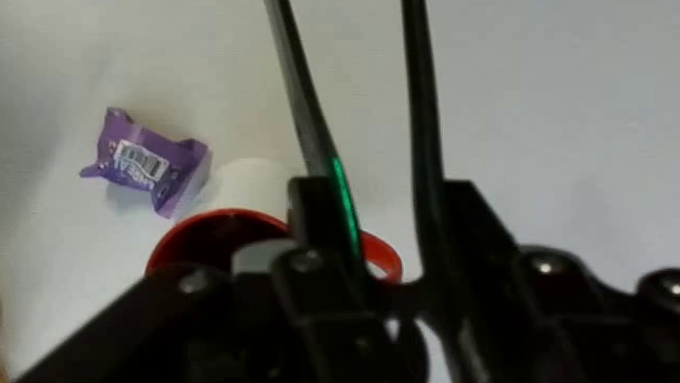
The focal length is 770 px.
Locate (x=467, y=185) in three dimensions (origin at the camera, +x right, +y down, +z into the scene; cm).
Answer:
(2.6, -0.2, 16.8)

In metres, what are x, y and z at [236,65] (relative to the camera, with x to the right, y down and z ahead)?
(-0.059, -0.072, 0.436)

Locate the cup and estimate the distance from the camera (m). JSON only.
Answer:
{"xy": [249, 185], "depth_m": 0.418}

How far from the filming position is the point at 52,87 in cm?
43.9

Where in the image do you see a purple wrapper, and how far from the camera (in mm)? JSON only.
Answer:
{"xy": [144, 160], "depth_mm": 430}

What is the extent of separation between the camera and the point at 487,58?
43.7cm

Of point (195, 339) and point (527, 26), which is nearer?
point (195, 339)

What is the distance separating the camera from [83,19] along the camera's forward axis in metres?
0.426

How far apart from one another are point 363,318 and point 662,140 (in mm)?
388

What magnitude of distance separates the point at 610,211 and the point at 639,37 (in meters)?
0.099

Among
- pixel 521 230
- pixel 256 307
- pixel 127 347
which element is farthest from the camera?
pixel 521 230

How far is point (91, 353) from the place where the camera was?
101 millimetres

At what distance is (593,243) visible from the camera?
47.1 cm

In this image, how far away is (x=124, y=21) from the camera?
0.427 m

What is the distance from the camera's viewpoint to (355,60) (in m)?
0.437

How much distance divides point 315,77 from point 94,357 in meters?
0.351

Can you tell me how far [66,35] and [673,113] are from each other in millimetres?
340

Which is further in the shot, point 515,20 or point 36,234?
point 36,234

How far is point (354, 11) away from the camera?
1.403 feet
